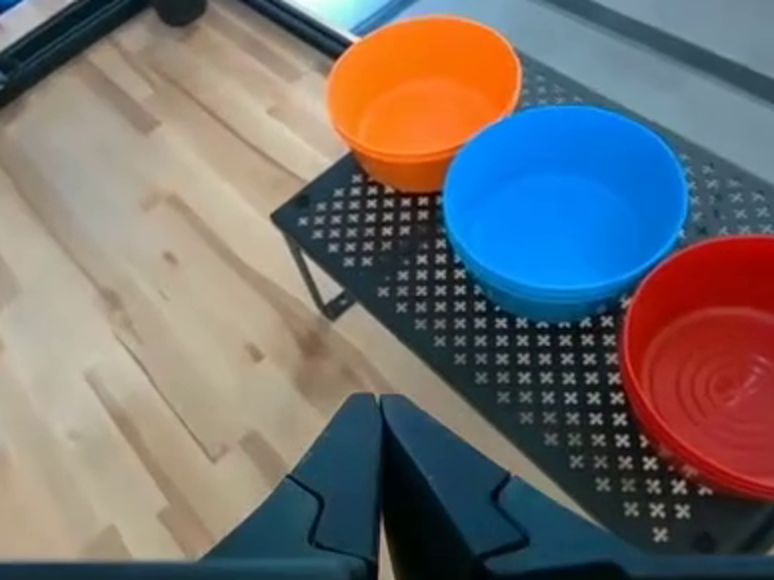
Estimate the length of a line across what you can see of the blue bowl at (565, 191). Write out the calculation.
True size ≈ 12.2 cm
Opposite edges: (476, 280), (646, 129)
Size in pixels = √((646 − 476)² + (280 − 129)²) = 227 px
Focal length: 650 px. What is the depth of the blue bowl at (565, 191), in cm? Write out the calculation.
Distance from the camera = focal length × true size ÷ size in pixels = 650 × 12.2 ÷ 227 = 34.9 cm
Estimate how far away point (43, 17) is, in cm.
84.3
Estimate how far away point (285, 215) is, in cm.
43.8
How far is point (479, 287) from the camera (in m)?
0.379
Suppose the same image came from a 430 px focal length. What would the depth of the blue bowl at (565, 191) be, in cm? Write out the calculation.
Distance from the camera = focal length × true size ÷ size in pixels = 430 × 12.2 ÷ 227 = 23.1 cm
